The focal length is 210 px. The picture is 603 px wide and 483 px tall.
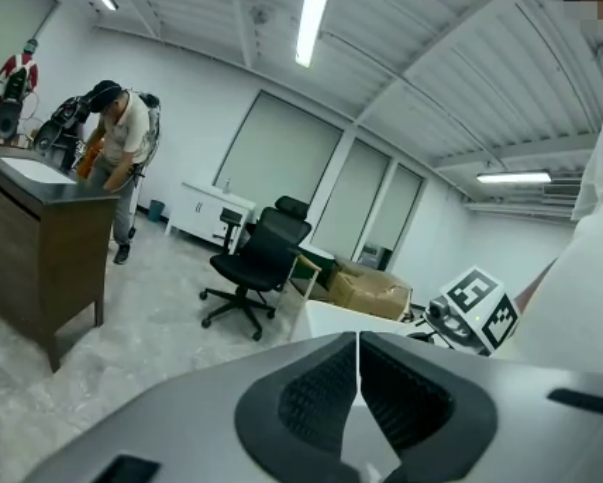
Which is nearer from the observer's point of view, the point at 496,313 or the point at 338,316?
the point at 496,313

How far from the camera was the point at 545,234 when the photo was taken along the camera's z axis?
196.3 centimetres

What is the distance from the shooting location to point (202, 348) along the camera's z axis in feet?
4.217

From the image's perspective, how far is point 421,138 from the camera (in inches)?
113.14

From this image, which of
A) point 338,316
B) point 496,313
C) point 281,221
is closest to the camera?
point 496,313

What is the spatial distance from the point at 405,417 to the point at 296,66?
3.717 meters

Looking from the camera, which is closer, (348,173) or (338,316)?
(338,316)

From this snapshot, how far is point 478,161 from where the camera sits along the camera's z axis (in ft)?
7.497

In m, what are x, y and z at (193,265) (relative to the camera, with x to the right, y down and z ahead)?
(-1.189, 0.260, 2.331)

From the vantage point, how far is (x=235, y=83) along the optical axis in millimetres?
3045

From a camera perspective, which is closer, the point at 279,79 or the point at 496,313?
the point at 496,313

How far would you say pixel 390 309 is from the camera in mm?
2251

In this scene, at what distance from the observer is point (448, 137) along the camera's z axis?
2482 millimetres

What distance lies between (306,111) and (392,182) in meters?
1.923

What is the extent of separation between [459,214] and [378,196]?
1.906m

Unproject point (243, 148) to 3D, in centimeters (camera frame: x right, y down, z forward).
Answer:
(-96.8, -145.2, 328.1)

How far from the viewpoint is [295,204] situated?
2194 millimetres

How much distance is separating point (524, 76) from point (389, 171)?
2516mm

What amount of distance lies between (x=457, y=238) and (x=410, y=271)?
127.6 cm

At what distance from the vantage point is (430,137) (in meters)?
2.733

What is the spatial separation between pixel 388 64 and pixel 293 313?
2.977 m

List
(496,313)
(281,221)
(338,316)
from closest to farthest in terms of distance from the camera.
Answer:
1. (496,313)
2. (338,316)
3. (281,221)

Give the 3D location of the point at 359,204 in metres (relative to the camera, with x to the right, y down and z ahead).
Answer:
(0.993, -0.640, 3.537)
